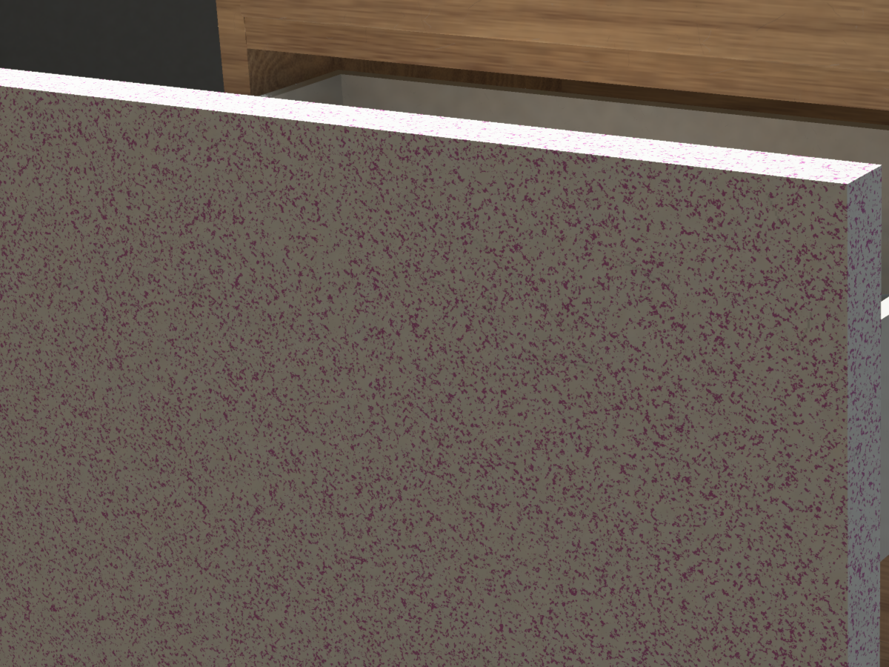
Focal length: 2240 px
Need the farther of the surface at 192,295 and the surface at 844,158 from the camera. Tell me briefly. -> The surface at 844,158 is farther.
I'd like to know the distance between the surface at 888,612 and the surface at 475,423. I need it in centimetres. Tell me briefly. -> The distance is about 38.0 centimeters.
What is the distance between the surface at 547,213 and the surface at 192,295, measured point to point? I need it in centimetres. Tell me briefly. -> ~14.4 centimeters
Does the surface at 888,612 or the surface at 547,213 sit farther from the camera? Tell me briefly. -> The surface at 888,612 is farther.
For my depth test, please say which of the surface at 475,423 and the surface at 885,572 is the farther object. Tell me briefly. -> The surface at 885,572, it's more distant.
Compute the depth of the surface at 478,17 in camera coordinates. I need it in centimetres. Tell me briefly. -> Maybe 101.5 centimeters.
